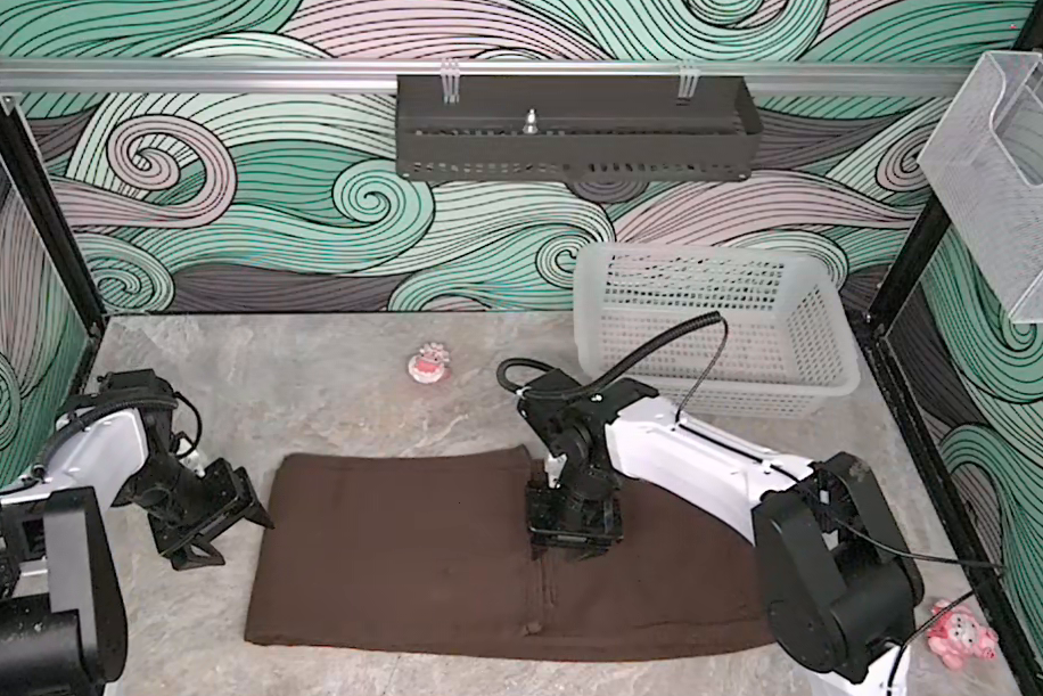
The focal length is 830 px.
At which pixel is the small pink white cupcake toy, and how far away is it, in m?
(430, 365), 1.148 m
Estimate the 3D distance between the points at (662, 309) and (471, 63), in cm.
47.8
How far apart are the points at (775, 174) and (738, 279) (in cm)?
16.8
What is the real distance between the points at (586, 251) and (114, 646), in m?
0.87
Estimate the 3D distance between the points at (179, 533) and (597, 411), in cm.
44.2
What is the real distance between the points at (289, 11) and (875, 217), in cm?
84.0
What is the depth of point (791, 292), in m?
1.21
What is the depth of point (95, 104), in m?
1.03
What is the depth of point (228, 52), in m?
0.97
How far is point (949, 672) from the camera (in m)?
0.89
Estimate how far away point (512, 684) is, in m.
0.89
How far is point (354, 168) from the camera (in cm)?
111.0
